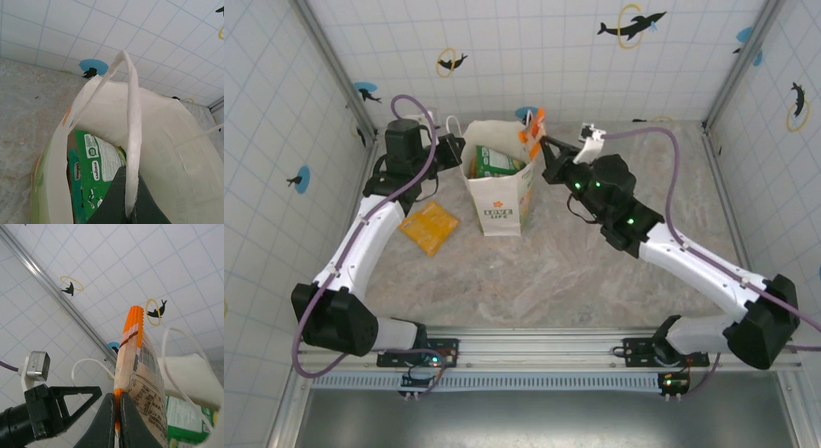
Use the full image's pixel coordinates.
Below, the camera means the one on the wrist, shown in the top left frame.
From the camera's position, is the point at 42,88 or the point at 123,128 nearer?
the point at 123,128

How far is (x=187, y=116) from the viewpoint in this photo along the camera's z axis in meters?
0.23

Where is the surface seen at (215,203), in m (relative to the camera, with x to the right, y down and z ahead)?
(0.119, 0.106, 0.201)

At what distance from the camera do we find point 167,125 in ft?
0.83

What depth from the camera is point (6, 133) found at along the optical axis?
36.8 cm

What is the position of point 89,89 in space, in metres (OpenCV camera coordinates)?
(-0.022, -0.022, 0.179)

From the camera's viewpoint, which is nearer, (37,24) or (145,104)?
(145,104)

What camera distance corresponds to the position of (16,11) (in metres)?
0.39

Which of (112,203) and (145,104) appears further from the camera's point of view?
(145,104)

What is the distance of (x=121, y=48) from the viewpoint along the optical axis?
1.645 ft

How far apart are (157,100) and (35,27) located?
1.131ft

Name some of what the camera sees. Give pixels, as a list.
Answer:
- handle (133, 140)

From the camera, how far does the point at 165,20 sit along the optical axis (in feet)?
1.45

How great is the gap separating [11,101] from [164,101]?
33.2 cm

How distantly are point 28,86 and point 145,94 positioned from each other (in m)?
0.33

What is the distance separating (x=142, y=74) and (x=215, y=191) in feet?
1.49

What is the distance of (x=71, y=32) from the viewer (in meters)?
0.44

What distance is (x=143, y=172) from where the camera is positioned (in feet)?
1.01
